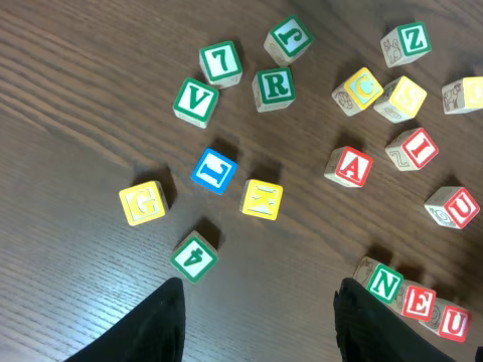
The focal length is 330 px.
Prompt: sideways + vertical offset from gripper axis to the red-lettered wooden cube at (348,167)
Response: 3 in right, 2 in down

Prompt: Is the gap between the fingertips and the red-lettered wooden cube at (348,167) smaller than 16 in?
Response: yes

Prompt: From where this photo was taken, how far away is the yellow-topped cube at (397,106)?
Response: 12 in

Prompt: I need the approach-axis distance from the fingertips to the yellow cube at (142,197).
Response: 6 in

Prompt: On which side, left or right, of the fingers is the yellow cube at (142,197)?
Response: left

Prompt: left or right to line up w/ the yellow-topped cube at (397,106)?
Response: right

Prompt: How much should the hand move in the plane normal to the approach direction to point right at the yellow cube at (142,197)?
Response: 4 in left, 2 in down

